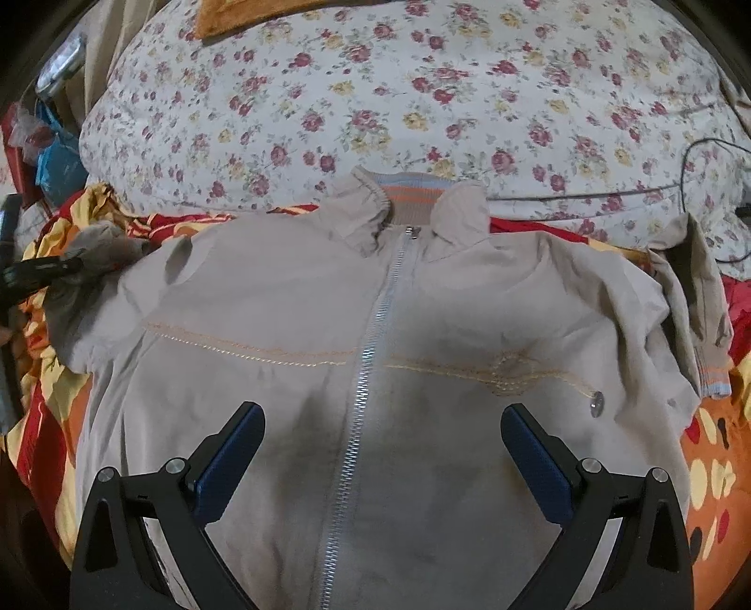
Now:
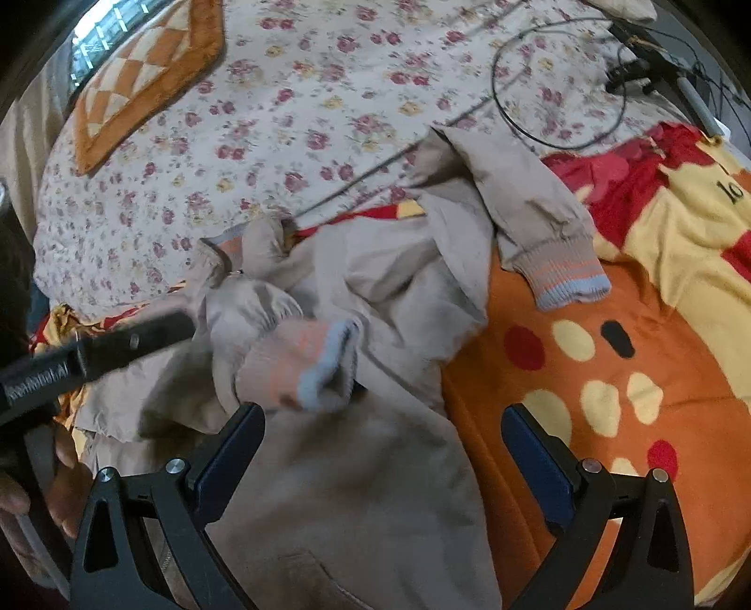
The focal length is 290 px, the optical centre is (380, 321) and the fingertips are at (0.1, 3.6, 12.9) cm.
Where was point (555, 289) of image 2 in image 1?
[711, 386]
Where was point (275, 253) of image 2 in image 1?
[489, 234]
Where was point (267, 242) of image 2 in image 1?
[483, 217]
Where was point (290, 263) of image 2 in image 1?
[510, 256]
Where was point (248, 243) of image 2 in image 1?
[456, 205]
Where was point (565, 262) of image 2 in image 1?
[718, 367]
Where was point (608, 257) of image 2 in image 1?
[729, 369]
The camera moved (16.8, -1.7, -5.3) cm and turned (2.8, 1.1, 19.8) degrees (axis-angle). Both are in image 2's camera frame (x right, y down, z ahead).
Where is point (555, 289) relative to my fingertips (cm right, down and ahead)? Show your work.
In image 1: (711, 386)
Lens distortion: too large to triangulate
Estimated depth ≈ 17.1 cm
Right of the camera ≈ 11.9 cm
Down from the camera ≈ -2.1 cm
Offset = (right, down, depth) - fingertips = (11.9, -2.1, 17.1) - (0.1, 3.6, 12.9) = (11.8, -5.7, 4.2) cm
Between the fingers? no
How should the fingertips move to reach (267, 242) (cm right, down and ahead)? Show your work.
In image 1: (483, 217)
Lens distortion: too large to triangulate
Estimated depth ≈ 28.0 cm
Right of the camera ≈ -11.9 cm
Down from the camera ≈ -8.2 cm
Offset = (right, down, depth) - fingertips = (-11.9, -8.2, 28.0) - (0.1, 3.6, 12.9) = (-12.0, -11.8, 15.1) cm
Between the fingers? no
